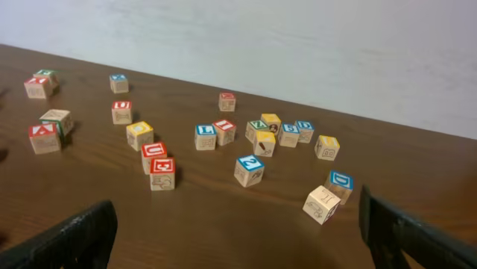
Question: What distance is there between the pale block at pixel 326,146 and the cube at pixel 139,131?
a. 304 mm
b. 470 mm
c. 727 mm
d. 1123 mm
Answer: a. 304 mm

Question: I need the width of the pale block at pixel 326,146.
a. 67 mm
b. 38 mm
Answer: b. 38 mm

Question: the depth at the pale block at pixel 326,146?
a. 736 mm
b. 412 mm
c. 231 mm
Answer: b. 412 mm

